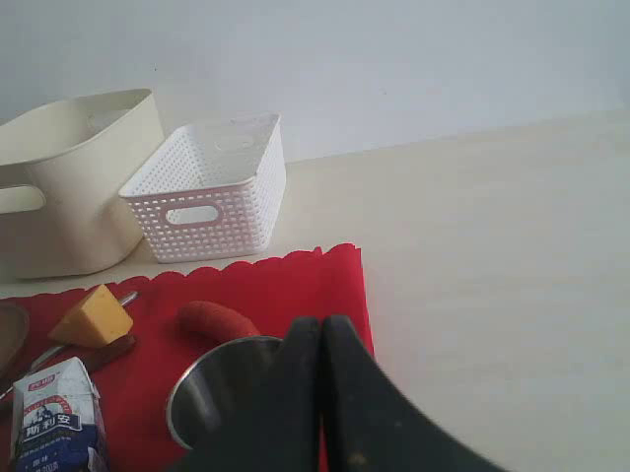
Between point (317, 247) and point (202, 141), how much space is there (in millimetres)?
273

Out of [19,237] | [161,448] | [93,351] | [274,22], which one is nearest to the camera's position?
[161,448]

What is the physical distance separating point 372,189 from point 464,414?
1.091 ft

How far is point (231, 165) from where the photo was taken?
684 millimetres

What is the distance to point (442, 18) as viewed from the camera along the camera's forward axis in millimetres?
610

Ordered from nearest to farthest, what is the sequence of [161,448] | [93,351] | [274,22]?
[161,448] → [93,351] → [274,22]

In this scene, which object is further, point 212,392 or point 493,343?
point 493,343

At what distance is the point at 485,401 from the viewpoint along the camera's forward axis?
325 mm

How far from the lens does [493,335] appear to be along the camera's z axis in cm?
37.1

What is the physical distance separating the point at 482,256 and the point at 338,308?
15.0cm

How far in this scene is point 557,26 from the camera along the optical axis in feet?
2.020

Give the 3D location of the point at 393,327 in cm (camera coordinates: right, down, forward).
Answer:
(6.3, 7.3, 39.4)

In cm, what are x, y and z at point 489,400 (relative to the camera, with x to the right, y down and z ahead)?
(11.4, 10.7, 32.5)

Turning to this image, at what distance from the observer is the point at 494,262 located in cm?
44.4

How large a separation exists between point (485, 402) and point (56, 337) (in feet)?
1.185

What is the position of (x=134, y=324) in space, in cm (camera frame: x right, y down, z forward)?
(-16.5, 8.1, 45.0)

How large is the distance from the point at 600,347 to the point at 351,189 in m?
0.336

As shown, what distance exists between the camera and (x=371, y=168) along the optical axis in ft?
2.151

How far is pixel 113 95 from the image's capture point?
668 millimetres

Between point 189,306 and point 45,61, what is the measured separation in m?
0.450

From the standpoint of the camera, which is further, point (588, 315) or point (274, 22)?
point (274, 22)

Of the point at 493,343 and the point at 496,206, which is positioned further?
the point at 496,206

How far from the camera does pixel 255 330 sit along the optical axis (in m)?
0.385
